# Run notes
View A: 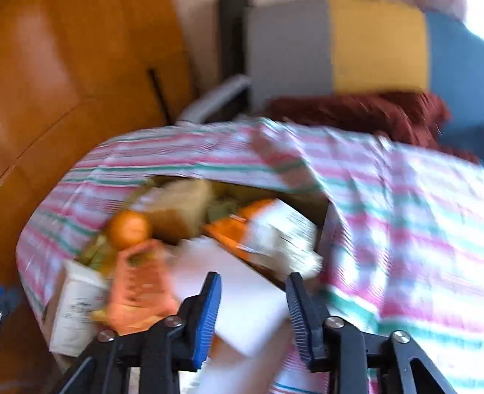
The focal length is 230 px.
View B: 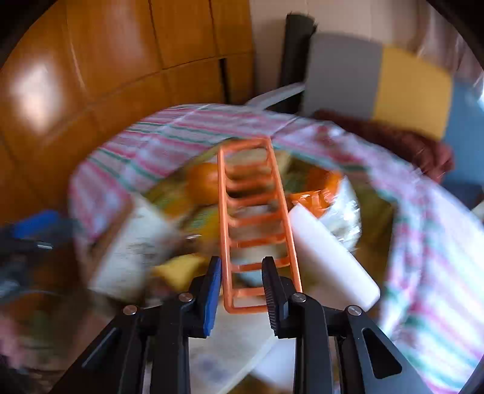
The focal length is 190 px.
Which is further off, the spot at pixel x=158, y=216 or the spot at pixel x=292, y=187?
spot at pixel x=292, y=187
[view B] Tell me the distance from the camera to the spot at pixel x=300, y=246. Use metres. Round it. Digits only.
0.13
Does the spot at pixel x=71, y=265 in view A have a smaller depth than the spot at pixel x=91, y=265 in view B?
nope
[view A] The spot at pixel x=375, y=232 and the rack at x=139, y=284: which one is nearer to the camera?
rack at x=139, y=284
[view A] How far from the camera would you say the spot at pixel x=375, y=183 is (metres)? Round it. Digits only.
0.28
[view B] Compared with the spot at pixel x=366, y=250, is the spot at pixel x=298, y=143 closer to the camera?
nope
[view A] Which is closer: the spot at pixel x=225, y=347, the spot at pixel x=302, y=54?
spot at pixel x=225, y=347
